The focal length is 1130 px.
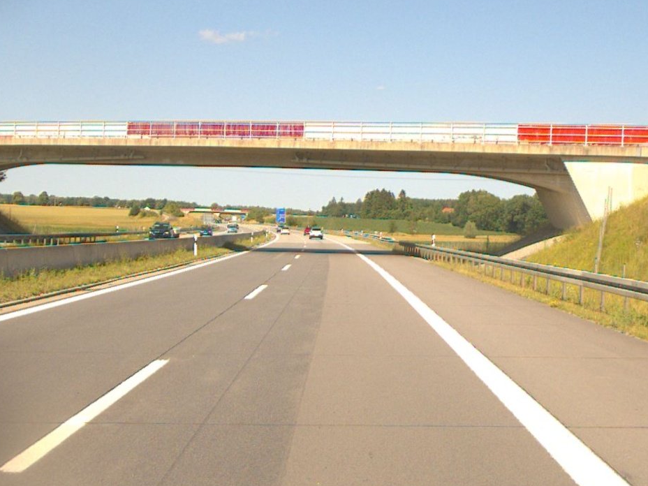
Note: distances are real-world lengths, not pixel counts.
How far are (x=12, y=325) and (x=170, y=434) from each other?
10268mm

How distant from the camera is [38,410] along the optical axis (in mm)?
9515

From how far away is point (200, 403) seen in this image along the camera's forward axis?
9.96 metres

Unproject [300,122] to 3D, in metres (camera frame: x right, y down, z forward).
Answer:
(-1.39, -6.88, 67.71)

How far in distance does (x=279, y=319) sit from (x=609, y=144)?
4139cm

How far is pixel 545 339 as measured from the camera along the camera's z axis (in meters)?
16.1

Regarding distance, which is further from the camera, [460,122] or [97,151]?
[97,151]

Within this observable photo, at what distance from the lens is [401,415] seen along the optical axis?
9.41 meters

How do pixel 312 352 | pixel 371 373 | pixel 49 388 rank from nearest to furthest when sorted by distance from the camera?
pixel 49 388
pixel 371 373
pixel 312 352

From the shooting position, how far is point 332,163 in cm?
6809

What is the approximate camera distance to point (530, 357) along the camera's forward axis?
45.5 ft

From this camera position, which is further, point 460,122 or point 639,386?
point 460,122

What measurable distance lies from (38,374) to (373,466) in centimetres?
570

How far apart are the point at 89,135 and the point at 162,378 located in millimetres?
66635

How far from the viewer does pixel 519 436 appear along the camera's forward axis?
8413mm

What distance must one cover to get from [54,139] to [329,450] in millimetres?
72445

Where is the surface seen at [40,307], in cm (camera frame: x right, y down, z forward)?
(-544, 117, 2192)

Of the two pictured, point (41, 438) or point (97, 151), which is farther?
point (97, 151)

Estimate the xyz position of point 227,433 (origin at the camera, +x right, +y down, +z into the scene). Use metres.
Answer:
(-0.73, 1.39, 8.66)

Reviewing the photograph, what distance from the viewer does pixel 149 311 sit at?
20829mm

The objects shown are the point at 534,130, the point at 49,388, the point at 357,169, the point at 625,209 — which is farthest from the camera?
the point at 357,169

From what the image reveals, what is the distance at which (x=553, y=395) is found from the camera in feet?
33.8

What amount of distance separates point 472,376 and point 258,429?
380cm
